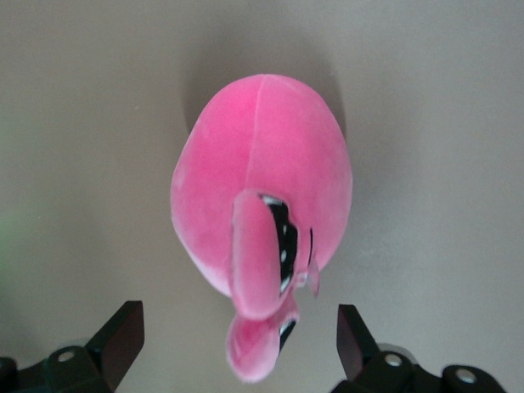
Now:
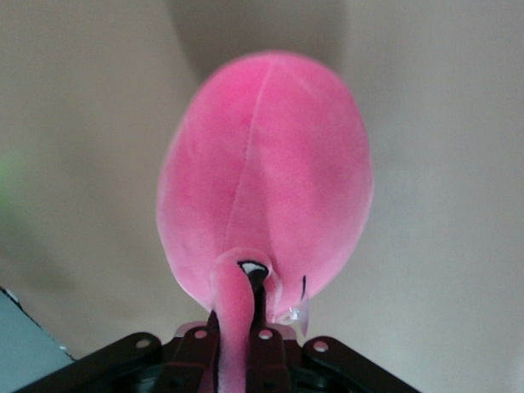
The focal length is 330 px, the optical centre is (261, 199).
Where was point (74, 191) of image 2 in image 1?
[69, 261]
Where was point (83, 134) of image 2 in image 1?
[89, 208]
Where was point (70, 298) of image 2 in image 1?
hidden
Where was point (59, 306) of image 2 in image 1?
hidden
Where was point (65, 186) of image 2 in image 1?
[61, 255]
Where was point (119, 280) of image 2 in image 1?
hidden
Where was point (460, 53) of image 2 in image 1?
[473, 177]
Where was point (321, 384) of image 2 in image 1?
on the gripper
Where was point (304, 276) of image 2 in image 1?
moved
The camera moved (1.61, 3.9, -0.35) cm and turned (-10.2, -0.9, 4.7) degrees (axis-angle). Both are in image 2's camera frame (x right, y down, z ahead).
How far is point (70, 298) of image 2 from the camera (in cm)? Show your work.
Match in image 1: hidden, so can't triangulate
Depth ≈ 73.2 cm
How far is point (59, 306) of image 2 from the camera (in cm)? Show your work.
Match in image 1: hidden, so can't triangulate
Depth ≈ 77.7 cm
